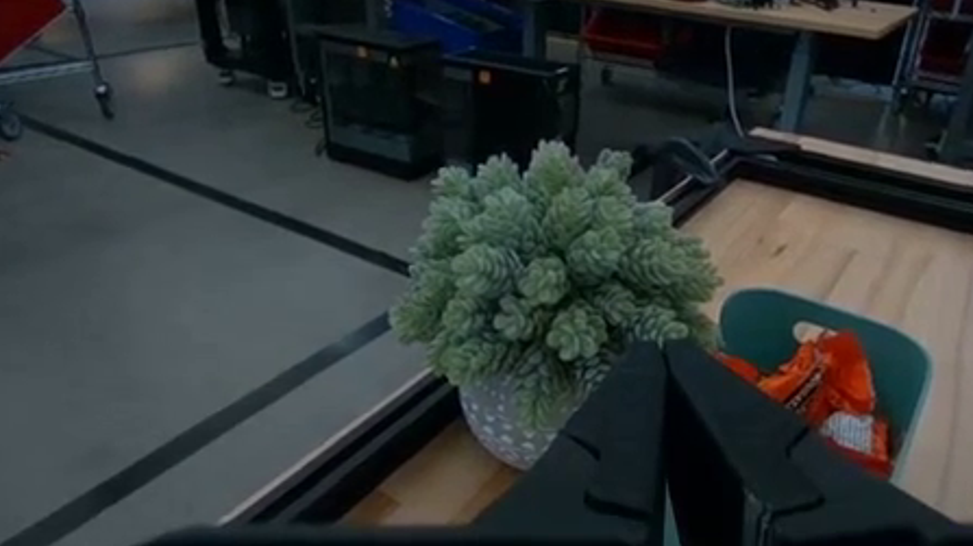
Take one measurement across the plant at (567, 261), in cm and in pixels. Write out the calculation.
Real size ≈ 12.8 cm
Edges: (407, 340), (669, 212)
Apparent size = √((669 - 407)² + (340 - 212)²) = 292 px
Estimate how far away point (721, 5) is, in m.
2.341
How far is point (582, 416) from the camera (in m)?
0.079
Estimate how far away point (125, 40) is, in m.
4.438
